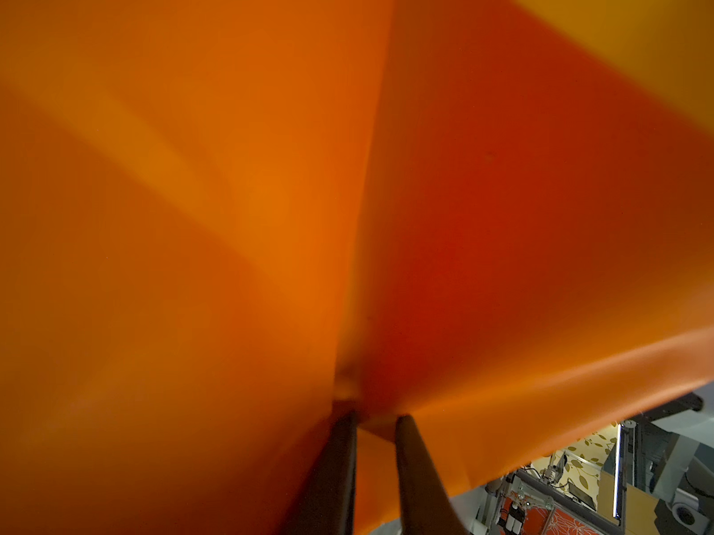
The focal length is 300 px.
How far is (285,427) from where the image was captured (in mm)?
82

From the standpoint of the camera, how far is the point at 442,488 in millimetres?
67

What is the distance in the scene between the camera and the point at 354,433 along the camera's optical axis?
0.288ft

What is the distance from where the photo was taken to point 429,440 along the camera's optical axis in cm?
9.0

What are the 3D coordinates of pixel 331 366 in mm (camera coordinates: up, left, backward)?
(-26, 7, -85)

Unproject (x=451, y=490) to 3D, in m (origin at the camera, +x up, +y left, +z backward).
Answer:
(-0.073, -0.034, -0.106)

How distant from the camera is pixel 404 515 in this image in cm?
6.4

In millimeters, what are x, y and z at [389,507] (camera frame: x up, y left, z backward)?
(-68, -10, -92)

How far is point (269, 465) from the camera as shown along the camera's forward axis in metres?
0.078

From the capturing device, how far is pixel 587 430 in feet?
0.417

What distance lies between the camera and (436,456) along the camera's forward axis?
0.345 ft

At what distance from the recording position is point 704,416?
241mm
